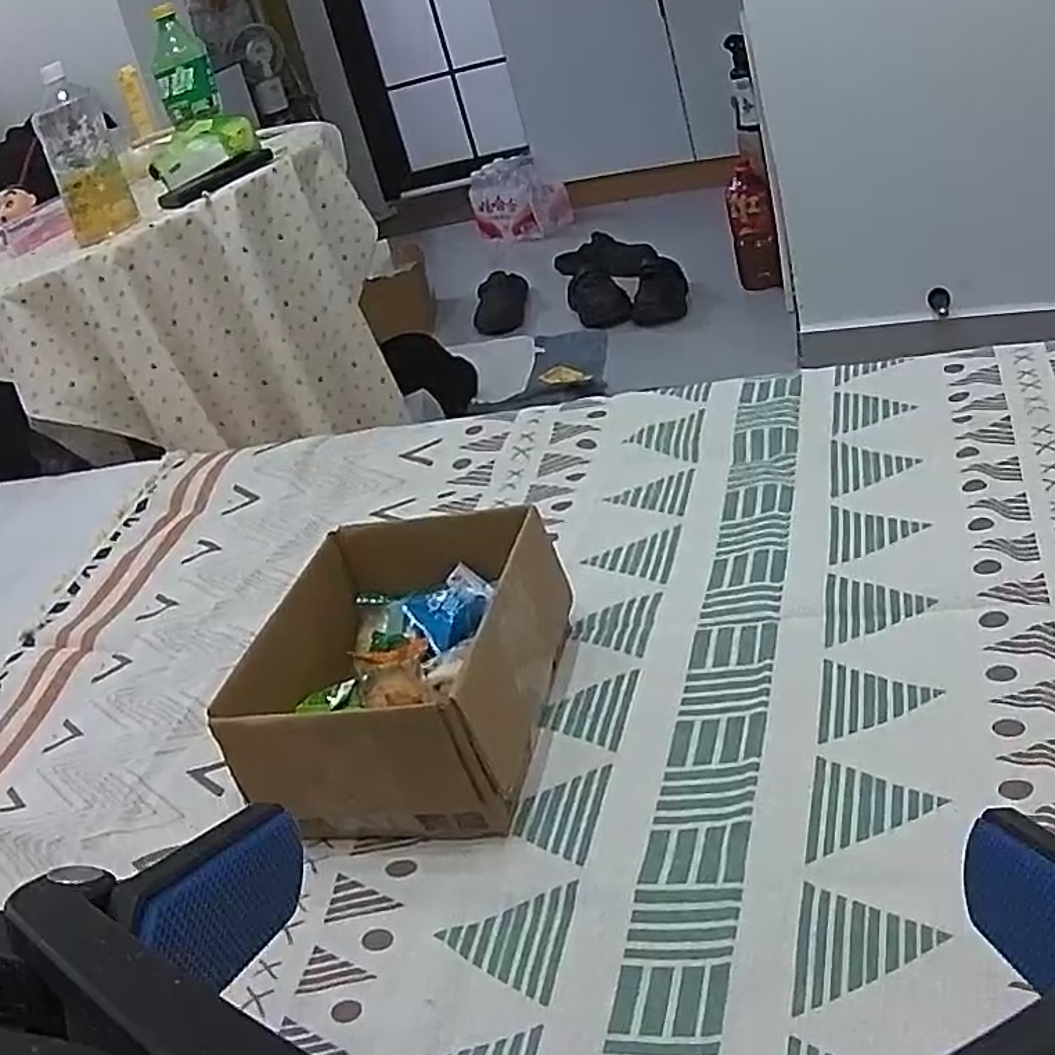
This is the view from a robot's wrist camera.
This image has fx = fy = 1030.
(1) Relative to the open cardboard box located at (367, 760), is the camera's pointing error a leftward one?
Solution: no
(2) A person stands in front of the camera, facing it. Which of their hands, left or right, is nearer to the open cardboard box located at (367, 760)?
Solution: right
